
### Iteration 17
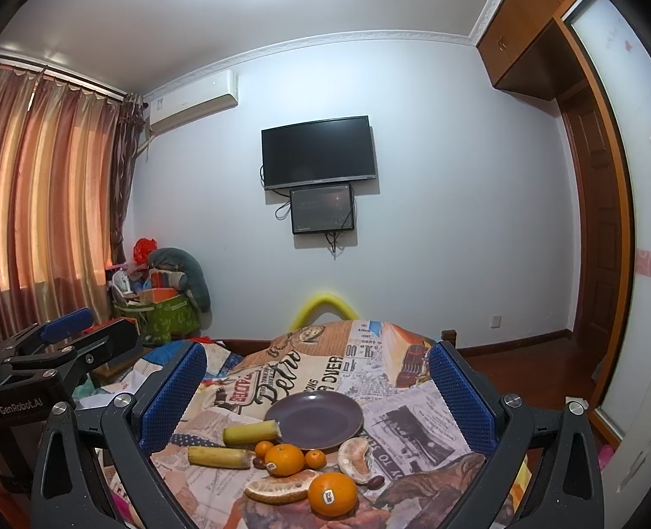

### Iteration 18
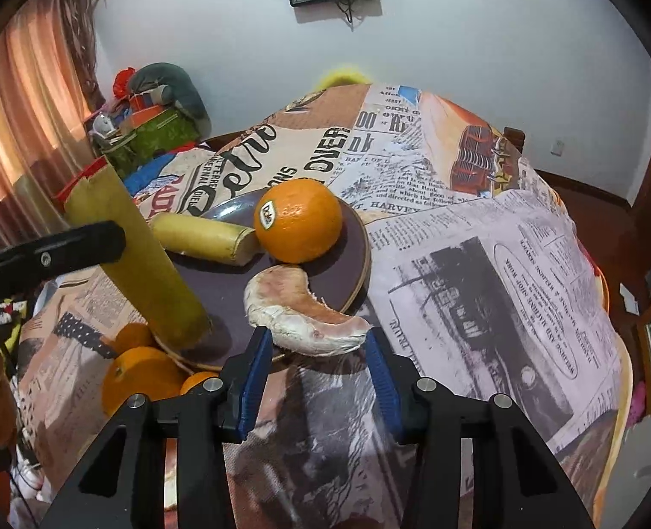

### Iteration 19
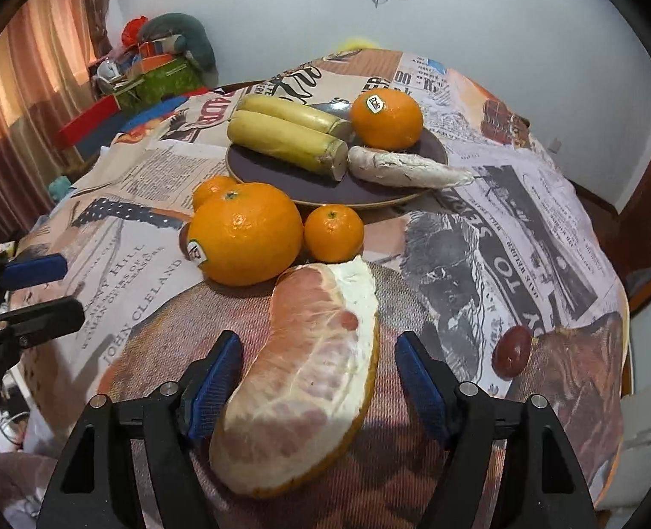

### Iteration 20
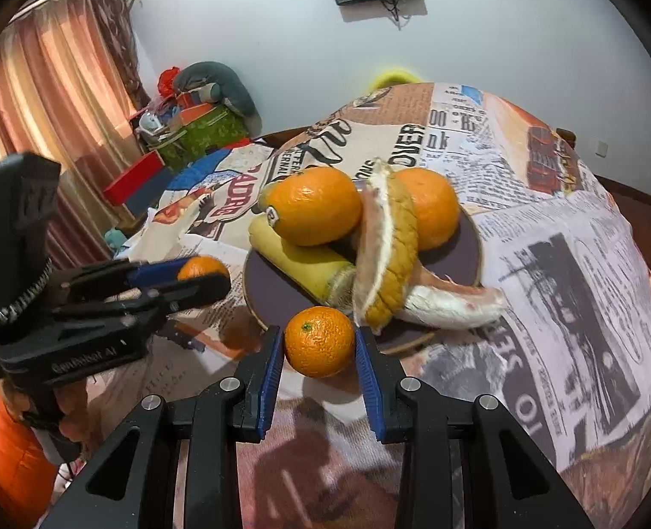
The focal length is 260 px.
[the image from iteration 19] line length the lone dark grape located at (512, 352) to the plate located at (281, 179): 19.3 centimetres
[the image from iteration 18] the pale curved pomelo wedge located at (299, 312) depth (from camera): 14.2 centimetres
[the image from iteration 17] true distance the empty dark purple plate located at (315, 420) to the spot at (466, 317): 157.4 centimetres
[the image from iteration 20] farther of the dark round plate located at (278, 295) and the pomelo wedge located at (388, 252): the dark round plate
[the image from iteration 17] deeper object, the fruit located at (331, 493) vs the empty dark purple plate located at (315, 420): the empty dark purple plate
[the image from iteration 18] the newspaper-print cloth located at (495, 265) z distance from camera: 18.7 centimetres
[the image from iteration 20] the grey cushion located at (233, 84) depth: 124.9 centimetres
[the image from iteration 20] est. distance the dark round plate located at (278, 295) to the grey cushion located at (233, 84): 160.6 centimetres
